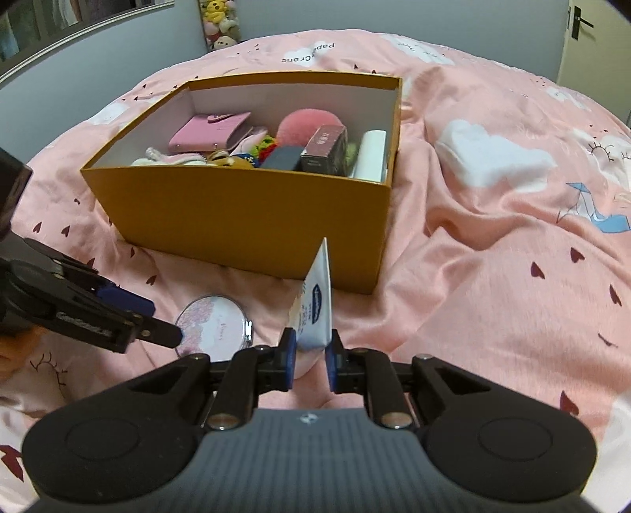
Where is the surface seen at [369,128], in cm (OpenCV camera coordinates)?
(7.5, -17.2, 34.0)

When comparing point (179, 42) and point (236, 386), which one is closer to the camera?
point (236, 386)

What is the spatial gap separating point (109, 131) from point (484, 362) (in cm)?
51.2

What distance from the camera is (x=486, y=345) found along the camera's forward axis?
0.421 feet

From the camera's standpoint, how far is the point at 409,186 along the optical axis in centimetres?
30.3

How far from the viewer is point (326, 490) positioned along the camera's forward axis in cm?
3.6

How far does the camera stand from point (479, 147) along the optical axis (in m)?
0.254

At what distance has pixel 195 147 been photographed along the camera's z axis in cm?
33.9

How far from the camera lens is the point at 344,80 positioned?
297 millimetres

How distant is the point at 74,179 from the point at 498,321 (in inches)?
17.49

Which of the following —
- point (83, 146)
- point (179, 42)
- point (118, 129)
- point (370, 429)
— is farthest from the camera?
point (179, 42)

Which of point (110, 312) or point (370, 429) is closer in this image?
point (370, 429)

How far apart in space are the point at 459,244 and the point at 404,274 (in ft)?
0.180

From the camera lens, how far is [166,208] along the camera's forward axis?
23.3 centimetres

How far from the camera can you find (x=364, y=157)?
0.890 feet

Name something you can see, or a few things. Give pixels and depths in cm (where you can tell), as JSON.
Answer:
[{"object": "bed", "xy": [493, 257], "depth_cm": 17.2}, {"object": "hand-cream tube", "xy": [316, 312]}]

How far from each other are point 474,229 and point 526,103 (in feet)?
1.022

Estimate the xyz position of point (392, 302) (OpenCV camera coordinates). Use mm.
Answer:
(62, 28, 215)
